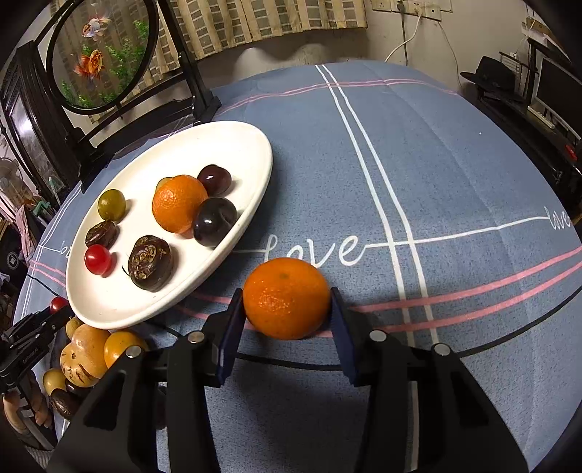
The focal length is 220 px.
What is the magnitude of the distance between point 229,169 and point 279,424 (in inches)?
8.43

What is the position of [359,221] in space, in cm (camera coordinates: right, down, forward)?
(4.7, -1.1, 14.1)

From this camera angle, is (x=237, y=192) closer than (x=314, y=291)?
No

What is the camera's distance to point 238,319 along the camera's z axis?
3.89 inches

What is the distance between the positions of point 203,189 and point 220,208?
1.32 inches

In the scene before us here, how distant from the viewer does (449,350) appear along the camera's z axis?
0.061 meters

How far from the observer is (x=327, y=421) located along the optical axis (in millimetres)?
81

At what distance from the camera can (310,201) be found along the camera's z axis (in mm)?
162

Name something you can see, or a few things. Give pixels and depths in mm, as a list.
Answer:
- tangerine (287, 298): 99 mm

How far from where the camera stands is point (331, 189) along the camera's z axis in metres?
0.163

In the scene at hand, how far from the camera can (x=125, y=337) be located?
103mm

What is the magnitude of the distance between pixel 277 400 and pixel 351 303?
0.065 m

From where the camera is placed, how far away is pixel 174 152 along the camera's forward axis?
25.2cm

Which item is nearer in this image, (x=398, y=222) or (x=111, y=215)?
(x=398, y=222)

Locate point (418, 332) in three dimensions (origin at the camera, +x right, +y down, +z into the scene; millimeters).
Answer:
(67, 48, 93)

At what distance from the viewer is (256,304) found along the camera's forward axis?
0.333 ft

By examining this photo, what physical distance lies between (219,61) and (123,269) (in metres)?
0.971
